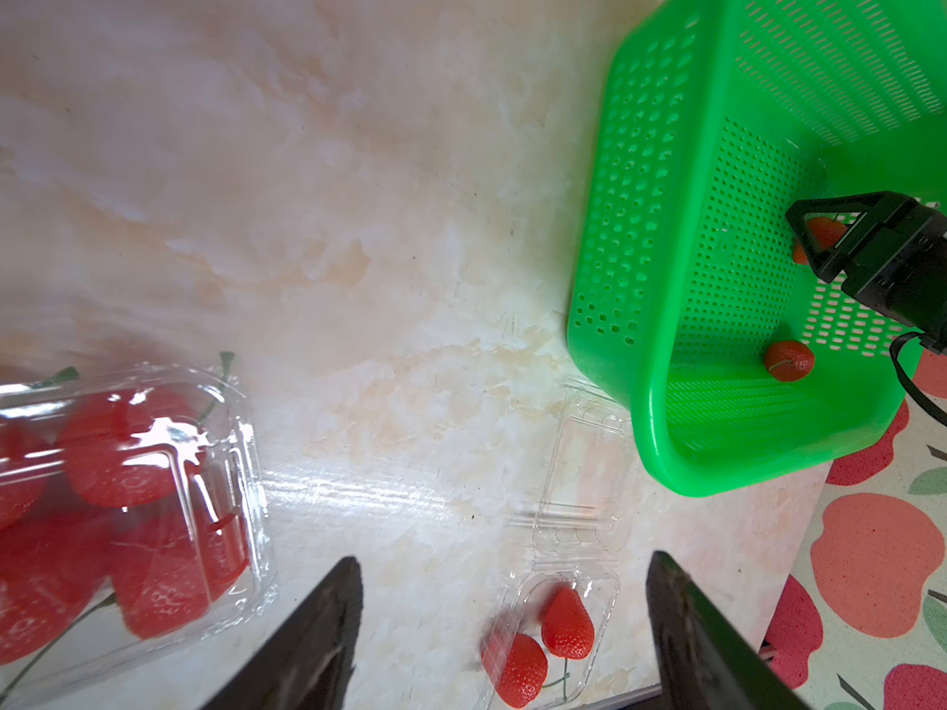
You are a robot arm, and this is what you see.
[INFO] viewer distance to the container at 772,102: 28.6 centimetres
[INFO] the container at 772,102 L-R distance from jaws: right 19.8 centimetres
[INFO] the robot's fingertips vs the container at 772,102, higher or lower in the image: lower
